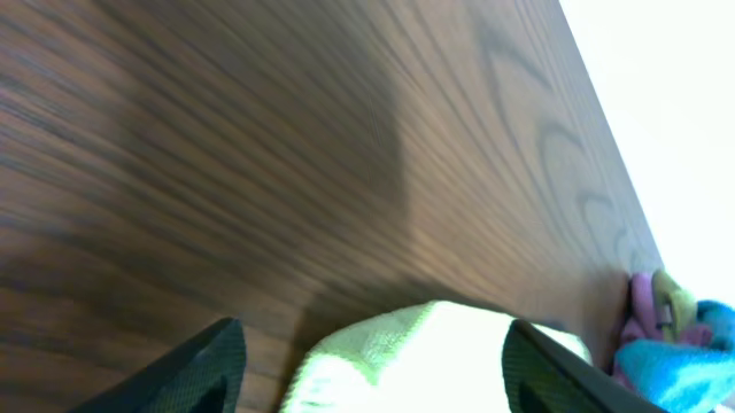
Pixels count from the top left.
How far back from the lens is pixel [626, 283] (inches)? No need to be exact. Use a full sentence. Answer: Looking through the camera, pixel [626, 283] is about 19 inches away.
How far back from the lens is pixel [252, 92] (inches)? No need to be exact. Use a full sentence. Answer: Looking through the camera, pixel [252, 92] is about 4 inches away.
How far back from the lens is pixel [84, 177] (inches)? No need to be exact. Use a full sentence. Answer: Looking through the camera, pixel [84, 177] is about 3 inches away.
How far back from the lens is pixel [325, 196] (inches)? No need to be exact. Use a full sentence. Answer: Looking through the camera, pixel [325, 196] is about 5 inches away.
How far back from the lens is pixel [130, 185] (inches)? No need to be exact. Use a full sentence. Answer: Looking through the camera, pixel [130, 185] is about 4 inches away.
